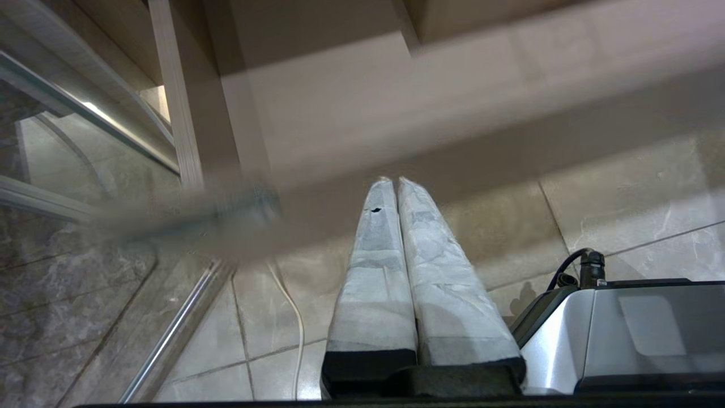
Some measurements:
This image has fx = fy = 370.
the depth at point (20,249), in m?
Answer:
Its depth is about 0.638 metres.
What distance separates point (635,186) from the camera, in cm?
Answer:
That's 66.5 centimetres.
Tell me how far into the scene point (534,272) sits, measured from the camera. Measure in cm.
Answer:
The camera is 63.3 centimetres from point (534,272).
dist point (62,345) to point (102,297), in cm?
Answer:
The distance is about 8.8 centimetres.
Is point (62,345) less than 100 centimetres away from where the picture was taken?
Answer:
Yes
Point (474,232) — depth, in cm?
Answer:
65.2 centimetres, roughly.
